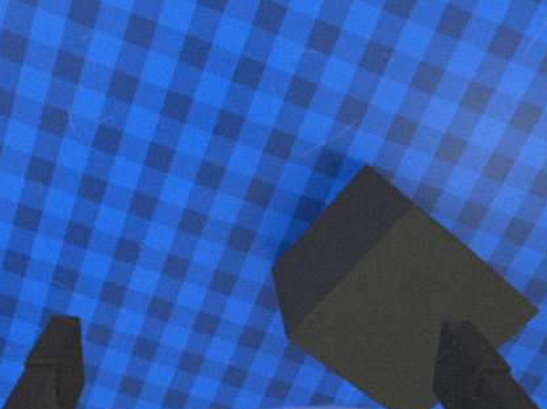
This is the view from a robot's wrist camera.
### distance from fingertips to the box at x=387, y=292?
0.124 meters.

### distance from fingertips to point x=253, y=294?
0.189 meters.

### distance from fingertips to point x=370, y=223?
0.132 meters.

